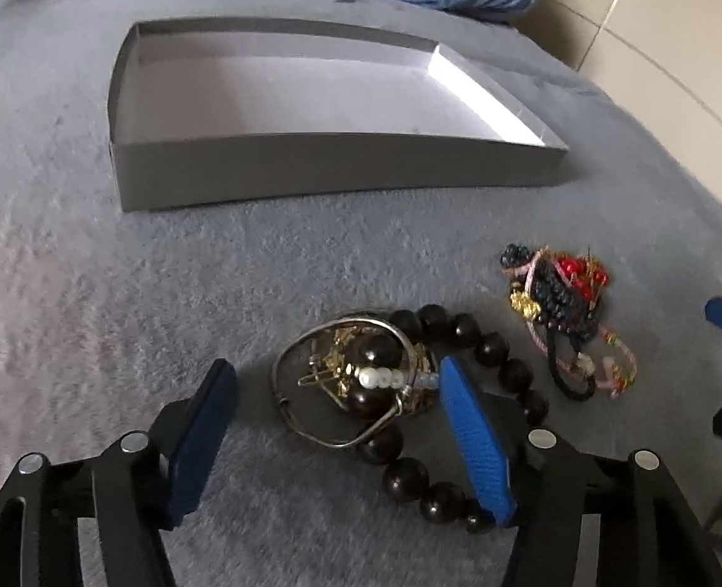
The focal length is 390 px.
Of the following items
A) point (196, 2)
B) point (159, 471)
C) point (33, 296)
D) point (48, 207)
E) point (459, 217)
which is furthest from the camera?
point (196, 2)

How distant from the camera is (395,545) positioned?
0.326ft

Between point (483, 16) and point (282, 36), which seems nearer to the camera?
point (282, 36)

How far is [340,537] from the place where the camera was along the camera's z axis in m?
0.097

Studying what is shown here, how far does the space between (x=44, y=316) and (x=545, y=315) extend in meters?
0.210

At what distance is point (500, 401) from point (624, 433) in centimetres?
11.5

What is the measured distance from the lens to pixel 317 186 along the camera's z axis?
0.582ft

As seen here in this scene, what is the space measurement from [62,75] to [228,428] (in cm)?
29.2

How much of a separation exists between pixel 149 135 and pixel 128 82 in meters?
0.050

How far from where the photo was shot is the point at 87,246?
0.128m

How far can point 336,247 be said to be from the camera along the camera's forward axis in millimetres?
166

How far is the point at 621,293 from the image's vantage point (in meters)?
0.215

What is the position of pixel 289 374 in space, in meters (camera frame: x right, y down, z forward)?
(-0.023, 0.027, 0.125)

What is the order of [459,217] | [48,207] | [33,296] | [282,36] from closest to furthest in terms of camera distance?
[33,296] < [48,207] < [459,217] < [282,36]

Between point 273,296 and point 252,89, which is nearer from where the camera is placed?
point 273,296

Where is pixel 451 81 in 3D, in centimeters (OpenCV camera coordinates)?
(9.1, -20.4, 32.9)

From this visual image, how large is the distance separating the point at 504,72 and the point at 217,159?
522mm

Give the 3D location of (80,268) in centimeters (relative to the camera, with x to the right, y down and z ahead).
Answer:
(-10.9, -0.8, 12.1)

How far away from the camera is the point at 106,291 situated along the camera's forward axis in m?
0.120

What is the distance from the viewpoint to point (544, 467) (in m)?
0.067

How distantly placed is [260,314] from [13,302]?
10.0cm

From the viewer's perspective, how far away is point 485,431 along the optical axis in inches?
3.22

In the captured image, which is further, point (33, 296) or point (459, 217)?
point (459, 217)
